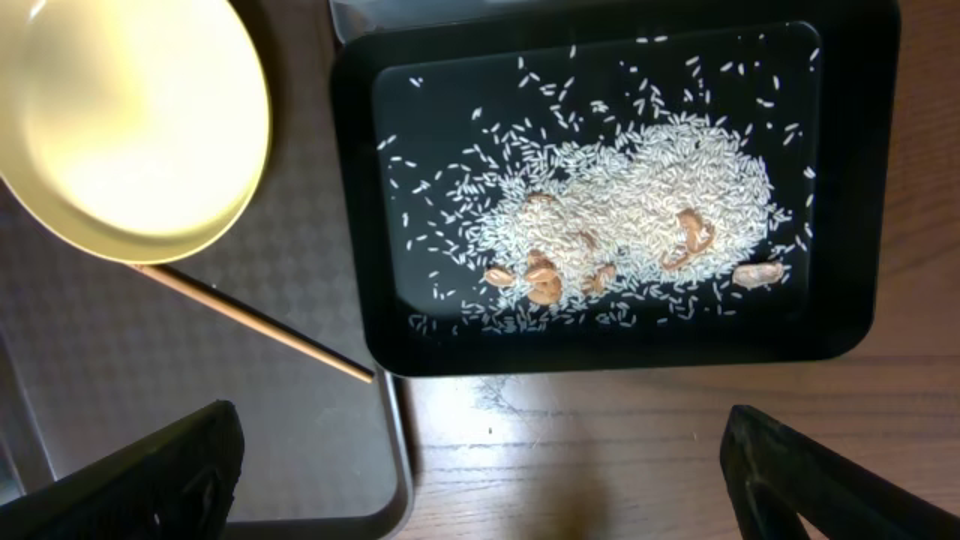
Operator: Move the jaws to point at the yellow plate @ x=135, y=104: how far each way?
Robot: 21.2 centimetres left, 3.9 centimetres up
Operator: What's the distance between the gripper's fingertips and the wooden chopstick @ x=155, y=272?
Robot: 31.4 centimetres
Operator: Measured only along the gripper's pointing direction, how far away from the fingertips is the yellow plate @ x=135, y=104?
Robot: 24.0 centimetres
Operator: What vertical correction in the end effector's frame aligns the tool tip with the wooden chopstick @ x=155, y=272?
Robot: 6.6 centimetres down
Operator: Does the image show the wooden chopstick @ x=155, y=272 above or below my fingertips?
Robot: above
